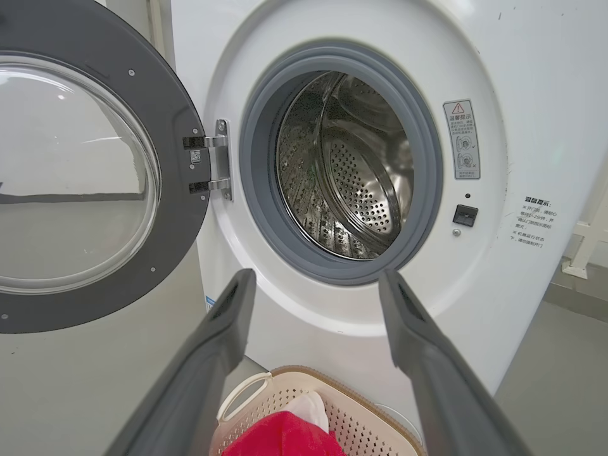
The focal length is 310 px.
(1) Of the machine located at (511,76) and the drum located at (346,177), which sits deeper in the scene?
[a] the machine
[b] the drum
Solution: b
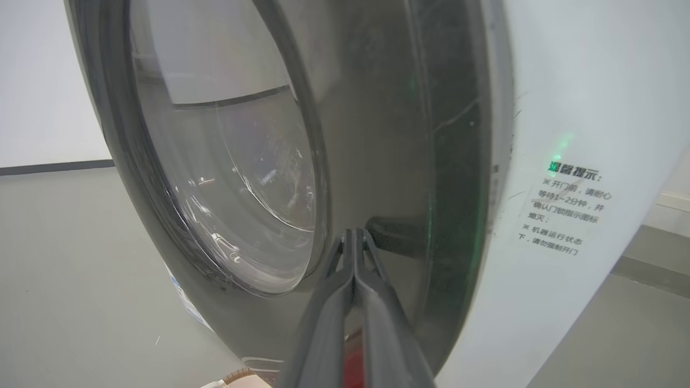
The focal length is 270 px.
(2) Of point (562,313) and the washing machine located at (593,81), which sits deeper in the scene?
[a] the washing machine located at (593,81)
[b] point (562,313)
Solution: b
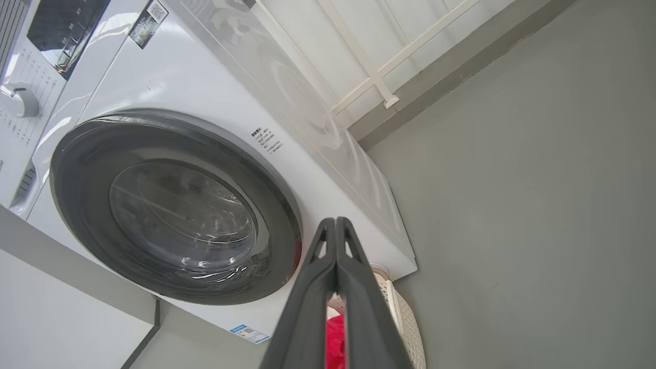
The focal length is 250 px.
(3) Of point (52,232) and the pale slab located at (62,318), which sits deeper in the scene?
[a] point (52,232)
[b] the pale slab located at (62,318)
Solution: b
